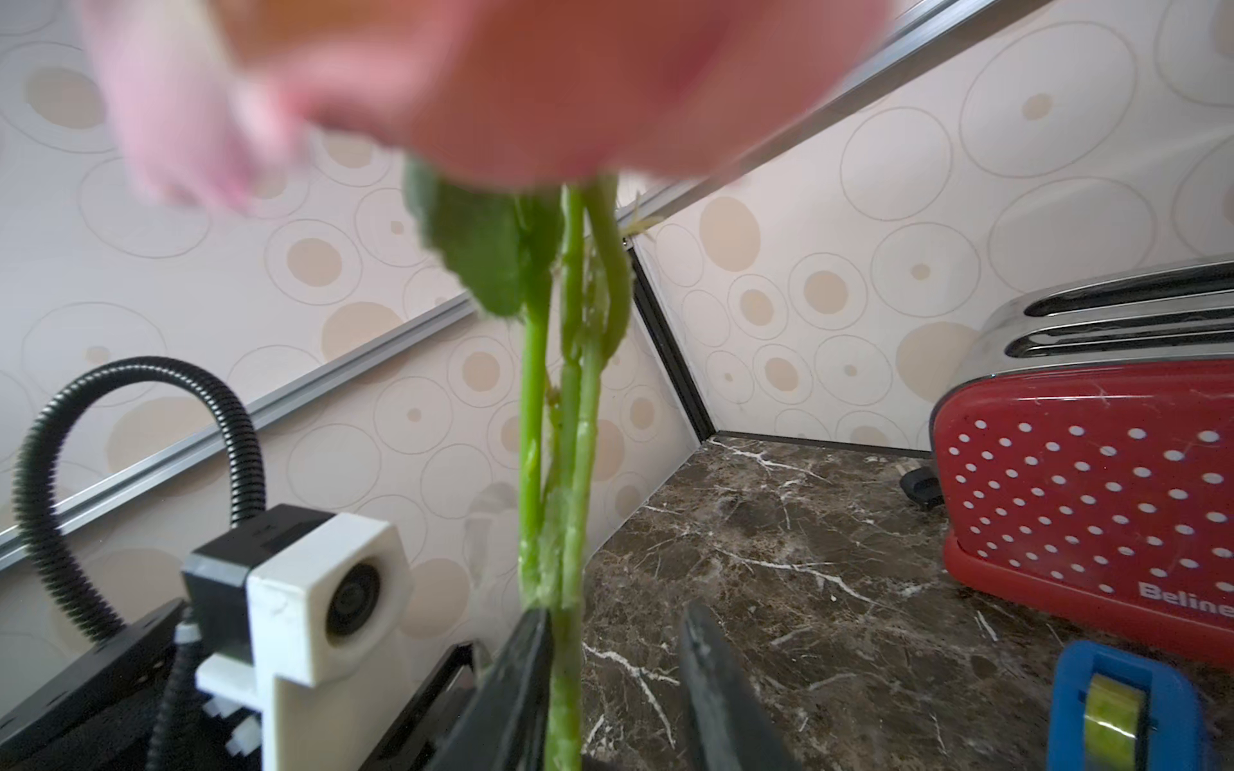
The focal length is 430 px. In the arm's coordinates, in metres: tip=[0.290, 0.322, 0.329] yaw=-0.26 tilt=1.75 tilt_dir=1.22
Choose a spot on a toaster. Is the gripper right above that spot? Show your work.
Toaster: pixel (1081, 421)
Spot straight below the gripper: (618, 628)
Offset right in the image ≈ 0.245 m
Offset up in the image ≈ 0.172 m
Image right, in the arm's axes = (cos(yaw), sin(yaw)) = (cos(-0.26), sin(-0.26)) = (0.966, -0.257)
Image up, in the arm's axes = (-sin(yaw), cos(yaw)) = (0.257, 0.966)
Move = offset right × image right + offset up × image up = 0.245 × (0.966, -0.257) + 0.172 × (0.257, 0.966) = (0.281, 0.103) m
Target = tip + move = (0.290, 0.322) + (0.281, 0.103) = (0.571, 0.425) m
Distance to move = √(0.281² + 0.103²) = 0.299 m
Lined up (within 0.02 m)? 0.299 ≥ 0.02, so no
